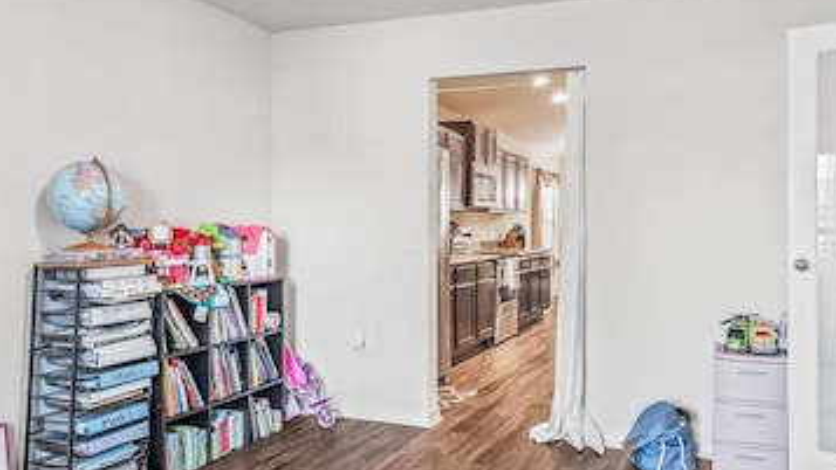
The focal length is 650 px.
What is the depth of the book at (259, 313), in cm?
373.8
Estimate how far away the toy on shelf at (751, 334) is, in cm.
314.5
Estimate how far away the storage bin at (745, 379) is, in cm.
302.1
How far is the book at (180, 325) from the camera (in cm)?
321.0
